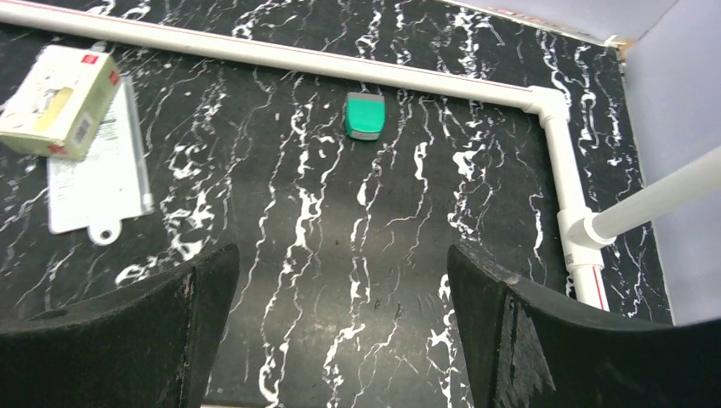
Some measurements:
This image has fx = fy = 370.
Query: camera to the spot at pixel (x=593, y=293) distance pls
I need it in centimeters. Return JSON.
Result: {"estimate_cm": 35.0}
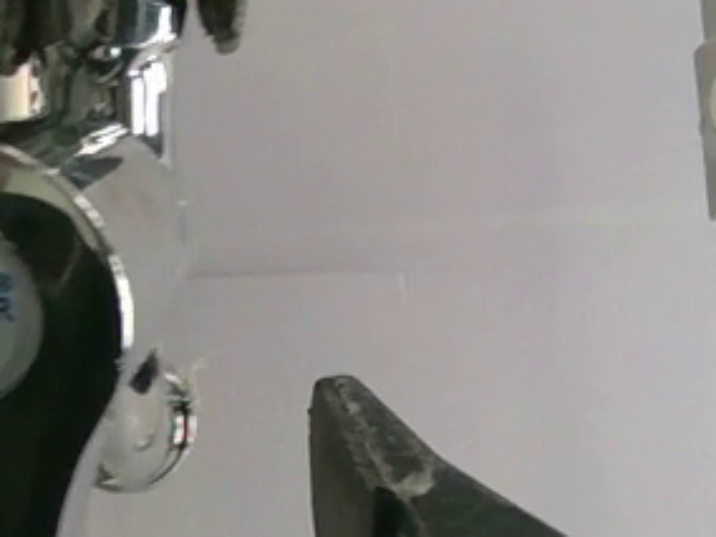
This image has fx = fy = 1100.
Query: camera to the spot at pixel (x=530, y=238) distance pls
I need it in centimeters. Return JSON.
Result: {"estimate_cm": 76.2}
